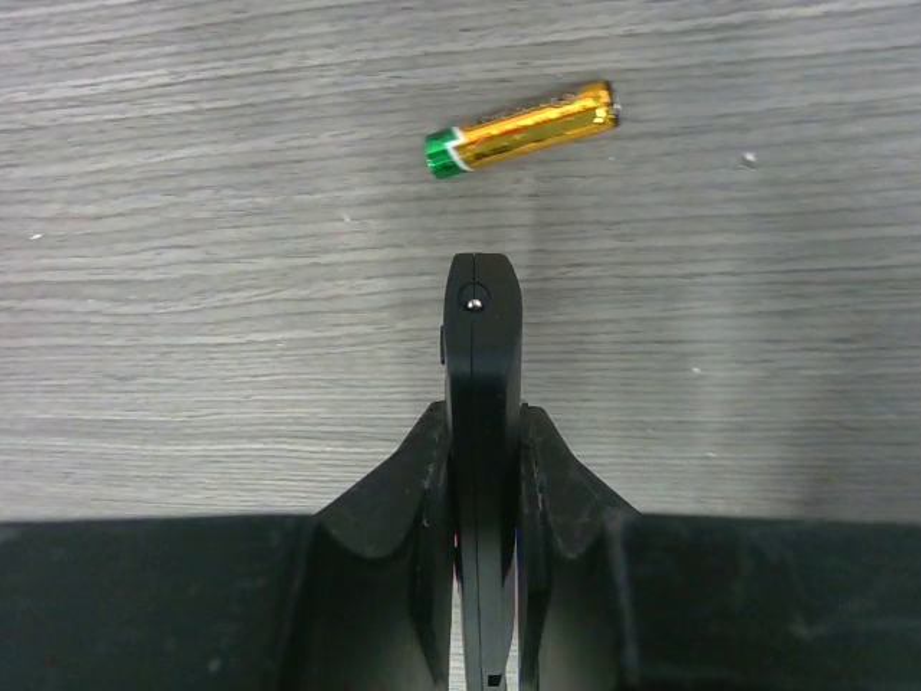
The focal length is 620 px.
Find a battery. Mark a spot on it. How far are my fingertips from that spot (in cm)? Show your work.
Where the fingertips would meet: at (480, 423), depth ≈ 14.9 cm
Battery: at (465, 147), depth ≈ 13.6 cm
Ahead = object depth - fingertip depth = 13.6 - 14.9 = -1.3 cm
Right of the fingertips ≈ -0.3 cm
Down from the fingertips ≈ -6.2 cm
Total distance = √(ahead² + right² + down²) = √((-1.3)² + (-0.3)² + (-6.2)²) = 6.3 cm
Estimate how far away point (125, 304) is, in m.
0.18
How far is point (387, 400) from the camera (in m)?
0.18
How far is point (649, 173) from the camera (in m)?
0.14
